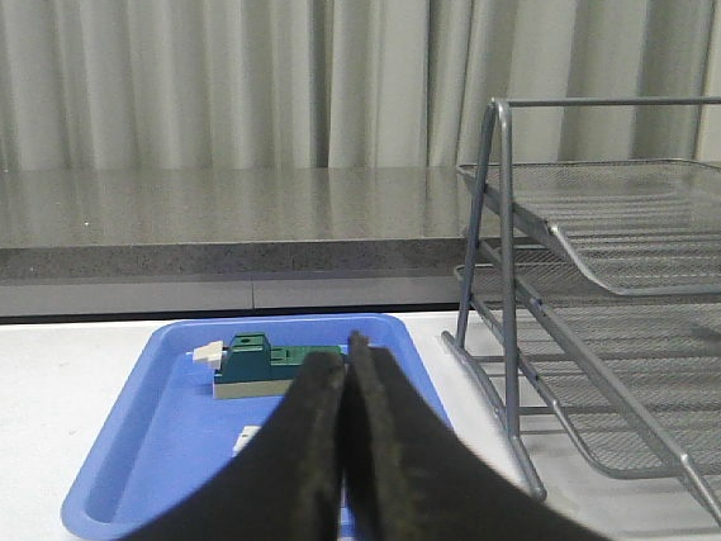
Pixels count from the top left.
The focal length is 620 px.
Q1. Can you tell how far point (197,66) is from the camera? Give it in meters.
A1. about 1.234 m

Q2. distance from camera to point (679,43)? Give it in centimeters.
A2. about 121.4 cm

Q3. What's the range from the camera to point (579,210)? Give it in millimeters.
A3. about 608 mm

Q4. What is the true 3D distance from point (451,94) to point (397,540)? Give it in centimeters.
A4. about 123.2 cm

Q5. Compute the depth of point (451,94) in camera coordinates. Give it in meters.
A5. about 1.224 m

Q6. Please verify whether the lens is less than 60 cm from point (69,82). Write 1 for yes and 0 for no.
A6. 0

